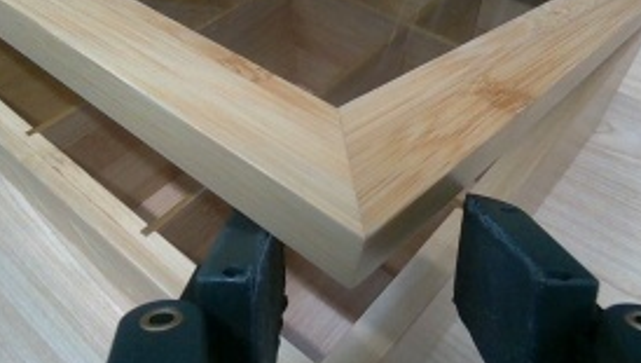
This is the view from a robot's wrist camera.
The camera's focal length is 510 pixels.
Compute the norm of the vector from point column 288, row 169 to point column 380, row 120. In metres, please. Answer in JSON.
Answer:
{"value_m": 0.024}
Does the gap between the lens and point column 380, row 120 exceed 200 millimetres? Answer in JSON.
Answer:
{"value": false}
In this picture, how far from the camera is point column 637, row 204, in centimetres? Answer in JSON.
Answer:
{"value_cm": 24.8}
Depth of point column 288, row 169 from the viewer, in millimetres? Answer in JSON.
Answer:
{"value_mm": 87}
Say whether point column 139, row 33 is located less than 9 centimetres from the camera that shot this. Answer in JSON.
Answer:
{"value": false}
